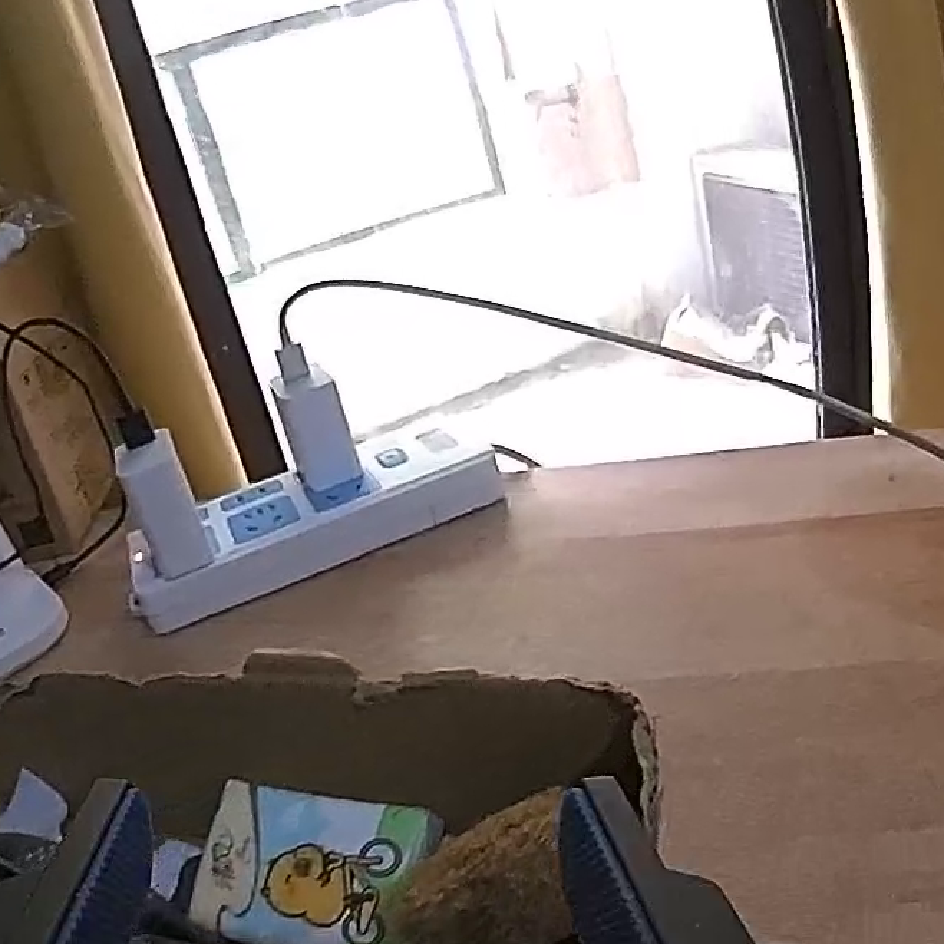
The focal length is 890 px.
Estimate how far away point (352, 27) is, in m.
1.662
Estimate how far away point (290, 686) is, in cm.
24.1
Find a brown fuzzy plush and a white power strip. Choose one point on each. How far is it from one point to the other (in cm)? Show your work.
Brown fuzzy plush: at (489, 890), depth ≈ 17.2 cm
White power strip: at (425, 475), depth ≈ 42.8 cm
Offset across the image ≈ 11.0 cm
Depth offset = 42.8 − 17.2 = 25.6 cm
Distance = √(offset across the image² + depth offset²) = √(11.0² + 25.6²) = 27.9 cm
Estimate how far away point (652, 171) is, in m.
1.566
